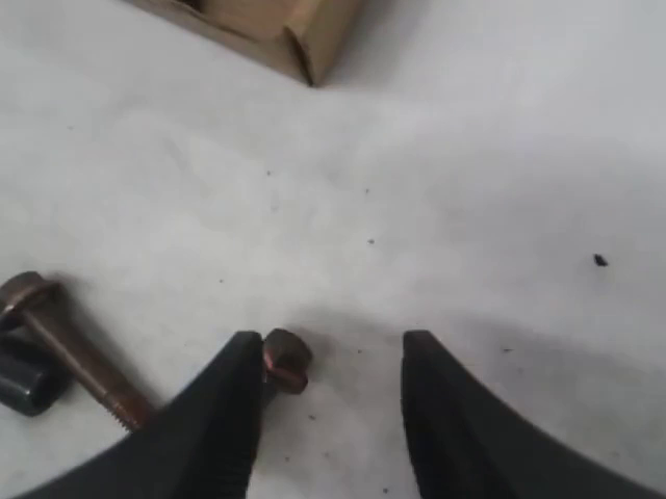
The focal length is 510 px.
| distance from camera to the brown bolt near 286,361 (inches) | 6 |
| pixel 631,415 camera range (inches) | 6 |
| dist the brown bolt near 286,361 to pixel 487,21 (inches) | 5 |
